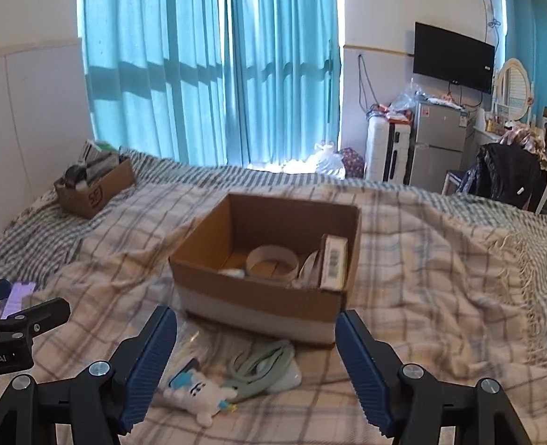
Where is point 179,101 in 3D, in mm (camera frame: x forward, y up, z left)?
(1566, 734, 552)

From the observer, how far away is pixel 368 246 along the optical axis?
514mm

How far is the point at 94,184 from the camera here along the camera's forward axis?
2.149 feet

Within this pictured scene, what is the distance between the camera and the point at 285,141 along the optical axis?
2512 mm

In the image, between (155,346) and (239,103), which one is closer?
(155,346)

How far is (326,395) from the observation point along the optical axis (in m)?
0.28

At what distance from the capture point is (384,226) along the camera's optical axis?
54.7 centimetres

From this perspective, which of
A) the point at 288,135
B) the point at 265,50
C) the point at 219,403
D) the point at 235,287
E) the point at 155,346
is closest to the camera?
the point at 155,346

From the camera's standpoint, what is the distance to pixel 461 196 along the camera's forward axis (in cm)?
66.3

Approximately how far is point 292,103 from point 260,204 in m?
2.11

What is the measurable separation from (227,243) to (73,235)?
0.41 m

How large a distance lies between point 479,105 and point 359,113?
3.559ft

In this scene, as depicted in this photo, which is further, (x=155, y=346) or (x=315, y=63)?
(x=315, y=63)

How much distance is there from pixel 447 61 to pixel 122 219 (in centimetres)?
239.2

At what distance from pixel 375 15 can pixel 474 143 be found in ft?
4.18

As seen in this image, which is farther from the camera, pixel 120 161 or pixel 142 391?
pixel 120 161

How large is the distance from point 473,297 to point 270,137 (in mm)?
2340

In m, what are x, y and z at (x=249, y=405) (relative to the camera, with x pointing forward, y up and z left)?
(0.266, -0.196, 0.024)

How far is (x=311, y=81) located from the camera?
2.22 m

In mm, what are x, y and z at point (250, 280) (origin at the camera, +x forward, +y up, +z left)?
(305, -62, 25)

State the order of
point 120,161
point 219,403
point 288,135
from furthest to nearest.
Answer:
point 288,135, point 120,161, point 219,403

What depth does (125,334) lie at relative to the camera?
0.36 metres

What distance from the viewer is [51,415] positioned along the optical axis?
5.1cm
